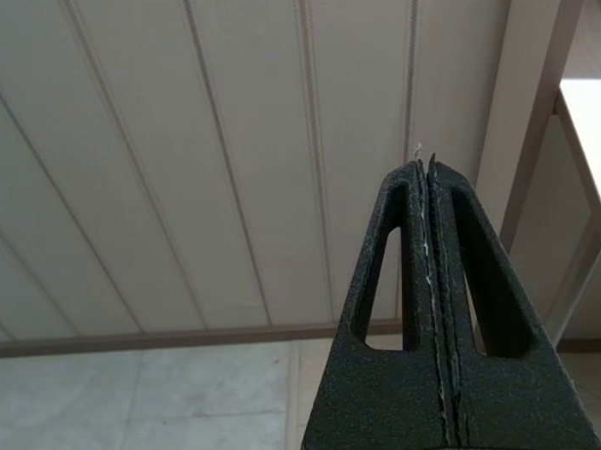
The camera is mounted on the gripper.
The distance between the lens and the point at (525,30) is 0.519 meters.
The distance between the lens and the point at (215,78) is 0.725 meters.
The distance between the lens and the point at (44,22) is 0.679 meters.
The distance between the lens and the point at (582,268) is 0.479 meters.
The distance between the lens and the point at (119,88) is 0.747 meters.
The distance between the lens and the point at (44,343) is 1.284 meters.
